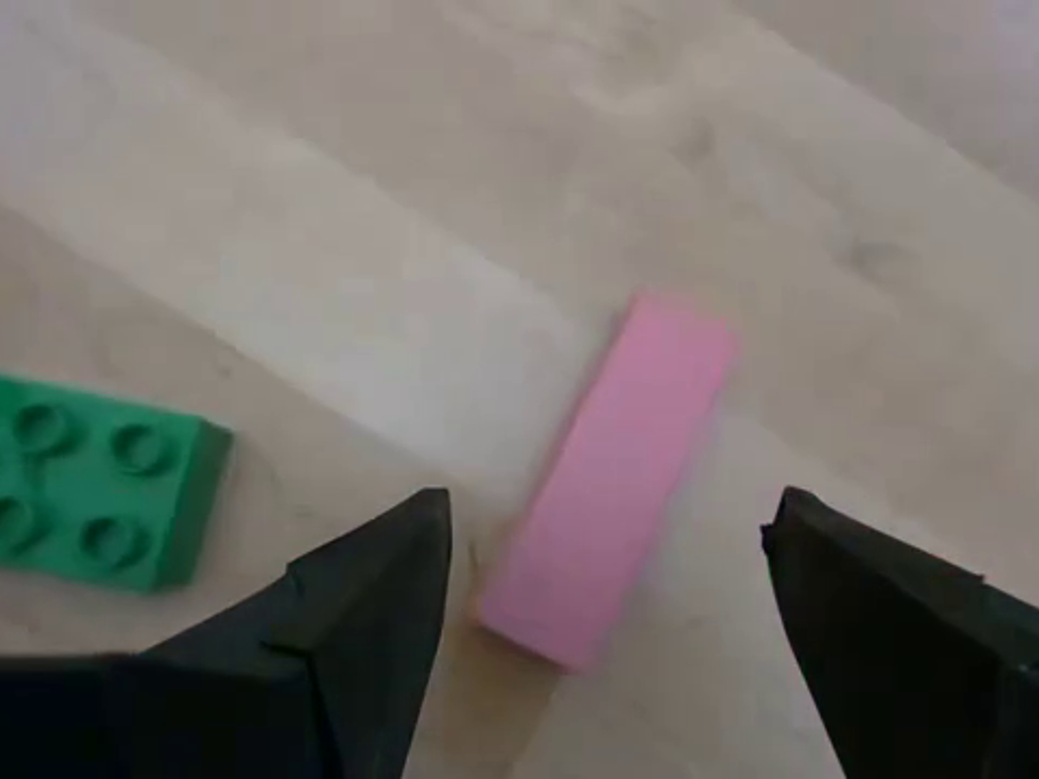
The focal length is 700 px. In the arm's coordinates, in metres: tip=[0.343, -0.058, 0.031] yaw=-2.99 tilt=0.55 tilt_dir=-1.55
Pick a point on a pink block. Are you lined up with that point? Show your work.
Pink block: at (611, 481)
Going straight down, the gripper lands at: (587, 516)
Gap right in the picture ≈ 0.005 m
Gap up in the picture ≈ 0.007 m
Picture right, in the arm's axes = (cos(yaw), sin(yaw)) = (cos(-2.99), sin(-2.99)) = (-0.989, -0.151)
Picture up, in the arm's axes = (-sin(yaw), cos(yaw)) = (0.151, -0.989)
Move = gap right × picture right + gap up × picture up = 0.005 × (-0.989, -0.151) + 0.007 × (0.151, -0.989) = (-0.004, -0.008) m
New position = tip + move = (0.343, -0.058) + (-0.004, -0.008) = (0.339, -0.066) m
Distance to move = √((-0.004)² + (-0.008)²) = 0.009 m
Lined up (within 0.02 m)? 0.009 < 0.02, so yes
